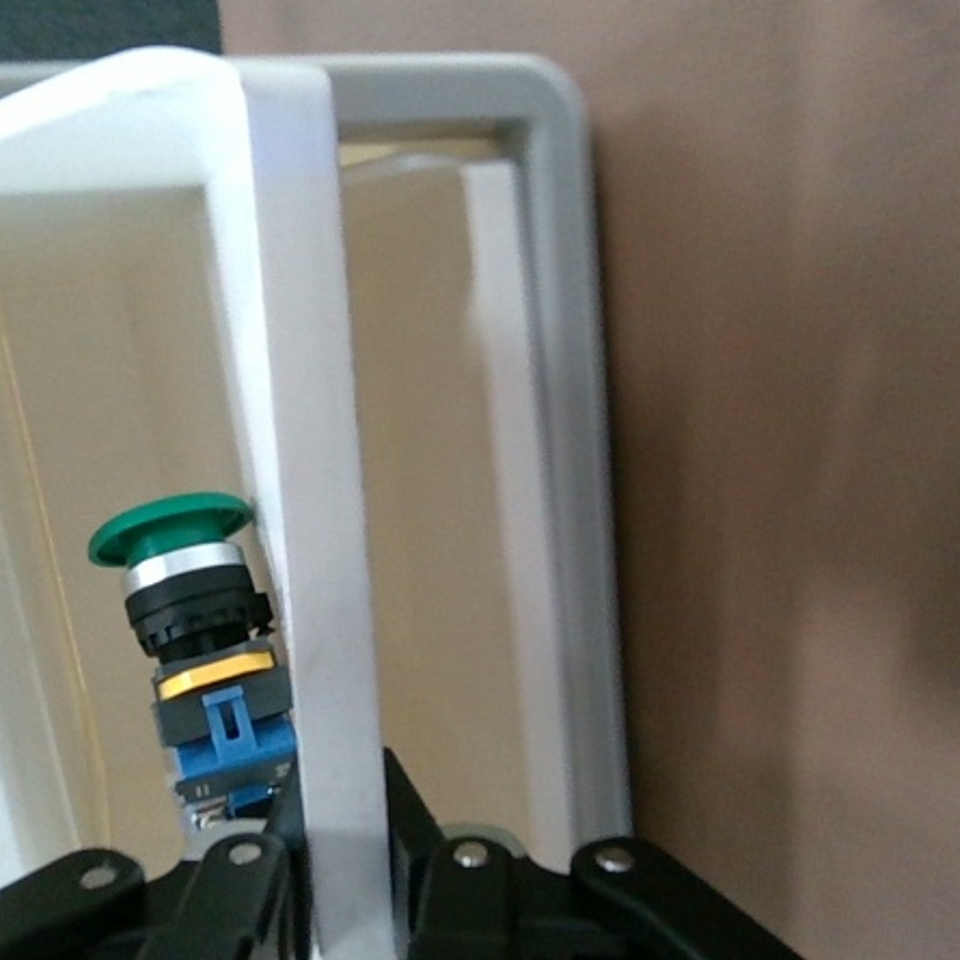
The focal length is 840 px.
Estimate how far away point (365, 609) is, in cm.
11.4
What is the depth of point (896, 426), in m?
0.135
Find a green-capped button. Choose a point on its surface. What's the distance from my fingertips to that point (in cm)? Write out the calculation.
Where the fingertips would meet: at (353, 821), depth ≈ 16.4 cm
Green-capped button: at (190, 518), depth ≈ 15.9 cm
Ahead = object depth - fingertip depth = 15.9 - 16.4 = -0.5 cm
Right of the fingertips ≈ -3.0 cm
Down from the fingertips ≈ -6.0 cm
Total distance = sqrt(ahead^2 + right^2 + down^2) = sqrt((-0.5)^2 + (-3.0)^2 + (-6.0)^2) = 6.7 cm
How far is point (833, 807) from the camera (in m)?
0.162
